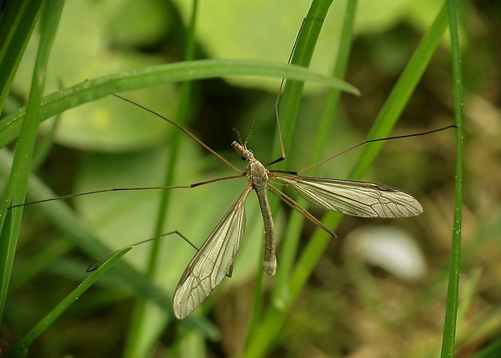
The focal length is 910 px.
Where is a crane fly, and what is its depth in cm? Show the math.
Pixel: (261, 182)
Edges: (93, 263), (448, 127)
Size in pixels = √((448 − 93)² + (263 − 127)²) = 380 px
Actual size ≈ 4.6 cm
Distance = focal length × actual size ÷ size in pixels = 910 × 4.6 ÷ 380 = 11.0 cm
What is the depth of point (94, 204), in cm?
14.8
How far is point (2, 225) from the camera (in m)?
0.090
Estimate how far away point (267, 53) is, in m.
0.150
